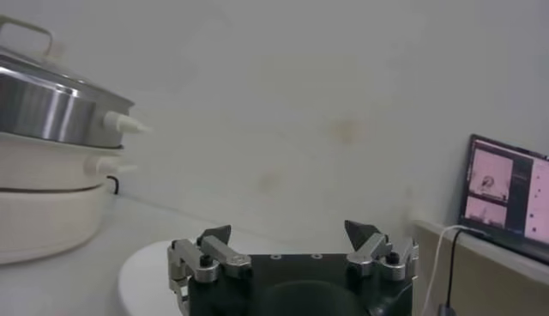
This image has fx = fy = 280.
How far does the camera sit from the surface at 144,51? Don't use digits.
Seventy-one centimetres.

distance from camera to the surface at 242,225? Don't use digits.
Seventy-two centimetres.

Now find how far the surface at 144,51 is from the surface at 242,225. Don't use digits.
Fifty centimetres.

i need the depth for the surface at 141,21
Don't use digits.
Seventy-one centimetres.

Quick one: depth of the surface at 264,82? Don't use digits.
Seventy-two centimetres.

